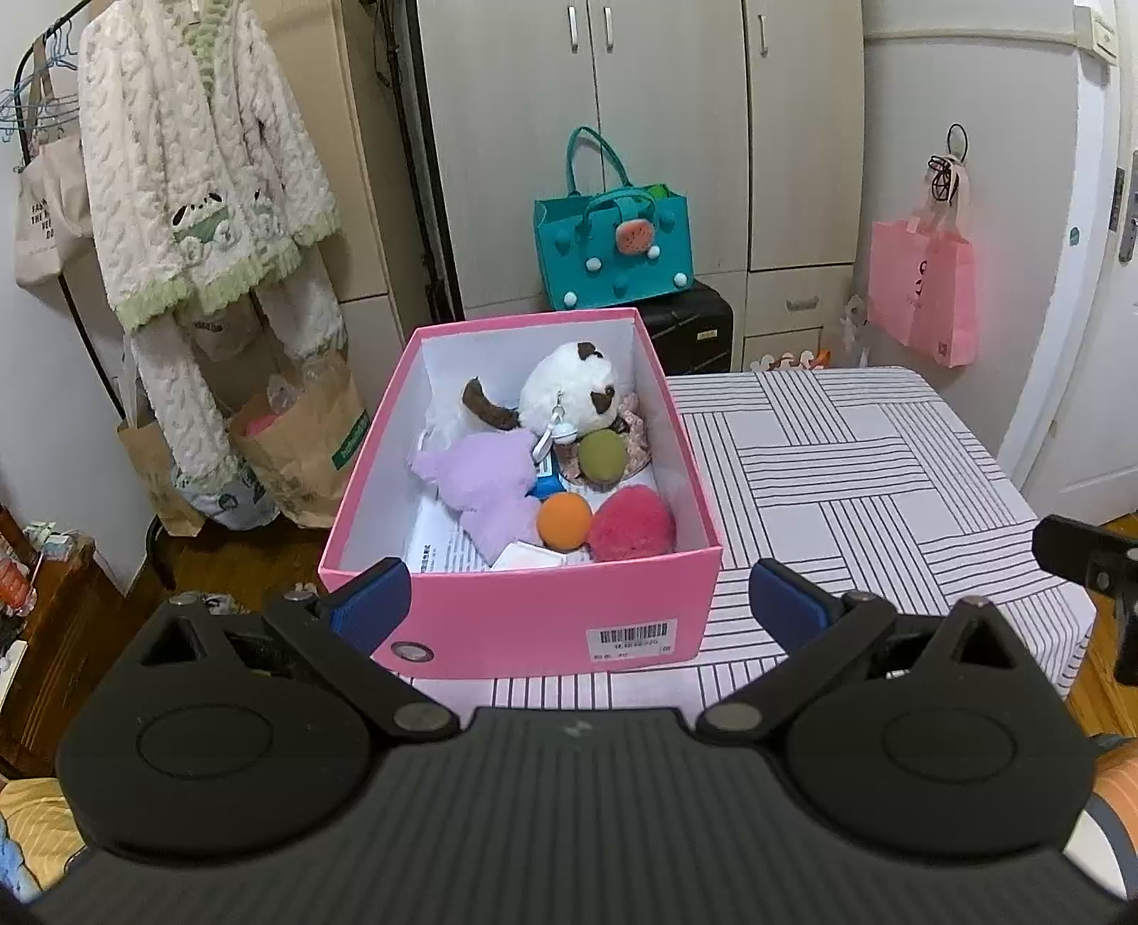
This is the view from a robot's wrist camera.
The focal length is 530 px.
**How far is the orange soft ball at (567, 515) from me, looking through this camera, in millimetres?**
377 millimetres

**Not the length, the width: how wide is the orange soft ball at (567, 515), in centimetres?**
3.8 centimetres

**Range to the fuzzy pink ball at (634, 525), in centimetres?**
36.4 centimetres

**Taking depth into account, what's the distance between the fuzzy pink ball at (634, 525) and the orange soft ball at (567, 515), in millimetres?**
49 millimetres

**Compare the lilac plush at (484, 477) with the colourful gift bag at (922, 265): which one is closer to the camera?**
The lilac plush

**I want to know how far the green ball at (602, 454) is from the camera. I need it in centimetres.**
42.5 centimetres

